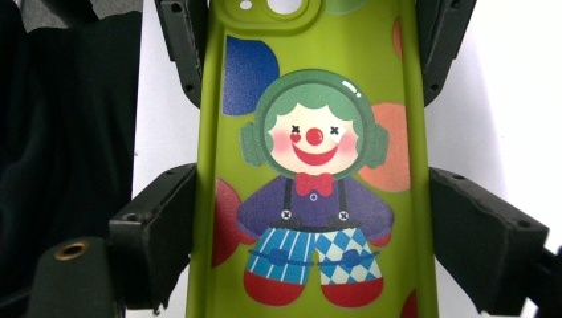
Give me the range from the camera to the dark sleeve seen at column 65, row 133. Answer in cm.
Roughly 26.0 cm
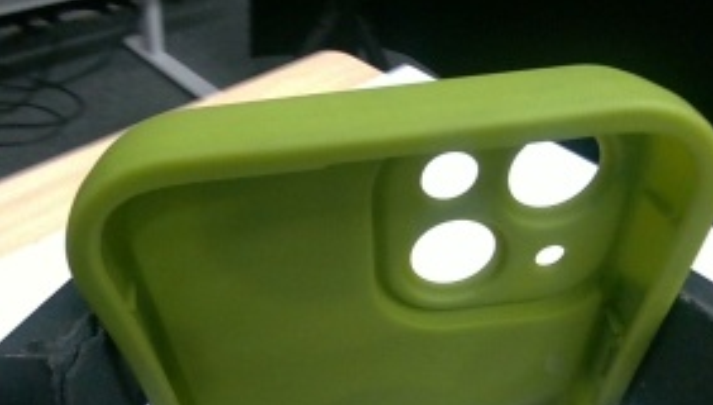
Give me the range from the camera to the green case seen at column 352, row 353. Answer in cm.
Roughly 8.3 cm
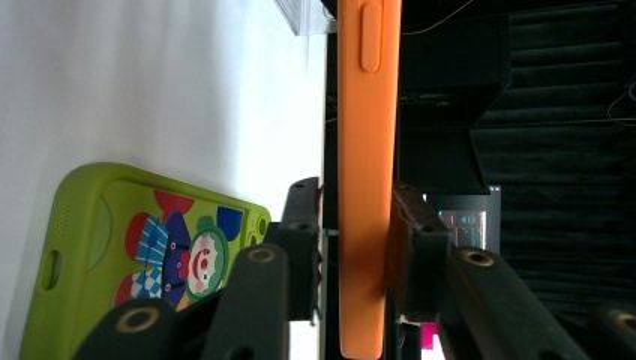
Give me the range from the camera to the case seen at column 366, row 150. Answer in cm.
Roughly 7.6 cm
